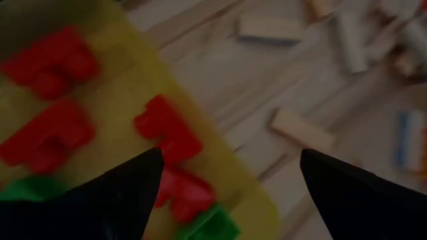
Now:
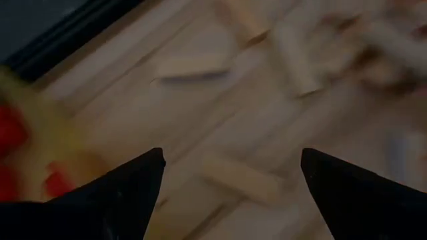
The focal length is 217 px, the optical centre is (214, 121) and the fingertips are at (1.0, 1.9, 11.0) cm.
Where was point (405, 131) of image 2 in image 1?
[412, 110]
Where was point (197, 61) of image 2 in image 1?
[278, 26]
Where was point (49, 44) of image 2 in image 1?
out of view
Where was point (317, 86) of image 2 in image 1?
[365, 67]
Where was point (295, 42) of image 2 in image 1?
[354, 27]
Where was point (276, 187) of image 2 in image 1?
[330, 142]
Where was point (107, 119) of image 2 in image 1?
[187, 66]
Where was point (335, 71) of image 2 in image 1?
[378, 58]
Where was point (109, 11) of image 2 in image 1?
out of view
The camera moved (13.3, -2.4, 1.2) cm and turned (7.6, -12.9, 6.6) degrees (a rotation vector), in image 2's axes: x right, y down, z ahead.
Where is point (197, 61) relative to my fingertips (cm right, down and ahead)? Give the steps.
Same point in image 1: (278, 26)
Lens distortion: small
Corrected for the turn = (278, 26) rotated by (-7.6, 12.9, -6.6) degrees = (320, 42)
Shift in x = 320 - 197 = 123 px
Pixels from centre = 320 - 214 = 106 px
Depth = (focal length · move right - pixels from centre · move ahead) / shift = (217 · 13.3 - 106 · 1.2) / 123 = (2886.1 - 127.2) / 123 = 2758.9 / 123 = 22.4 cm
Right of the camera = (x - centre x) · depth / focal length = (197 - 214) · 22.4 / 217 = -1.8 cm
Down from the camera = (y - centre y) · depth / focal length = (61 - 121) · 22.4 / 217 = -6.2 cm
From the fingertips = (right, down, depth) - fingertips = (-1.8, -6.2, 22.4) - (1.0, 1.9, 11.0) = (-2.8, -8.1, 11.4) cm
Between the fingers? no
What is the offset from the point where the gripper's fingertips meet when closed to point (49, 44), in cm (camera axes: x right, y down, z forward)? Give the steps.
Same point in image 1: out of view, so can't triangulate
Depth ≈ 24.1 cm
Right of the camera ≈ -18.6 cm
Down from the camera ≈ -8.8 cm
From the fingertips = (right, down, depth) - fingertips = (-18.6, -8.8, 24.1) - (1.0, 1.9, 11.0) = (-19.6, -10.7, 13.1) cm
Between the fingers? no
